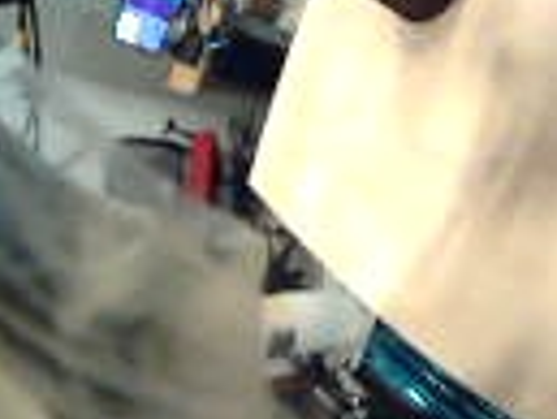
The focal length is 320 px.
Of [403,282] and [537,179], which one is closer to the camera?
[537,179]

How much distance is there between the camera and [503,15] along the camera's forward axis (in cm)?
25.7

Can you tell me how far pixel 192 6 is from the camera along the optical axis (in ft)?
5.54

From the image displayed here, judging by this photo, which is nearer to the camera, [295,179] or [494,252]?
[494,252]

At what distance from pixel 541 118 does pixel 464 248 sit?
16.2 centimetres

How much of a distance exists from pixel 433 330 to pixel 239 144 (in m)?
2.37

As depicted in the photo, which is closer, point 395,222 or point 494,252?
point 494,252

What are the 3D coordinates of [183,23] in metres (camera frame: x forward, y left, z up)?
(1.760, 0.633, 1.048)

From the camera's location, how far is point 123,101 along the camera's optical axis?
239.4 cm

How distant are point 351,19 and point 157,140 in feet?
6.69

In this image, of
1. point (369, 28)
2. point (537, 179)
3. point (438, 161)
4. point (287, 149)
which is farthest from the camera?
point (287, 149)

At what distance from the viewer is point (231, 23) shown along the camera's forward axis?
125.5 centimetres

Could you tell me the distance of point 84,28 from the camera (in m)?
2.09

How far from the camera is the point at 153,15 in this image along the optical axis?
1710 millimetres

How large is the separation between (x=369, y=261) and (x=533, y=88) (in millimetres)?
308

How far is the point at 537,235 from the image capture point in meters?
0.25

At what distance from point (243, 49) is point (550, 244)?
2360mm

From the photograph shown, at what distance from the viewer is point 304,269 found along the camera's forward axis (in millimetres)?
1883

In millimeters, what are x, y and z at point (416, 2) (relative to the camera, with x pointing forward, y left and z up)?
(317, -164, 251)

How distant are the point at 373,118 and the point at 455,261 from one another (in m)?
0.23

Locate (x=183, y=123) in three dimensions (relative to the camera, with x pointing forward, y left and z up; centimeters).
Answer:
(260.8, 78.5, 64.7)

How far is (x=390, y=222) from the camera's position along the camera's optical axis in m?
0.42

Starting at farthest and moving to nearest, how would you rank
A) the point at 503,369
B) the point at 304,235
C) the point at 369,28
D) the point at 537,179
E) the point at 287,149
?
the point at 287,149 → the point at 304,235 → the point at 369,28 → the point at 503,369 → the point at 537,179
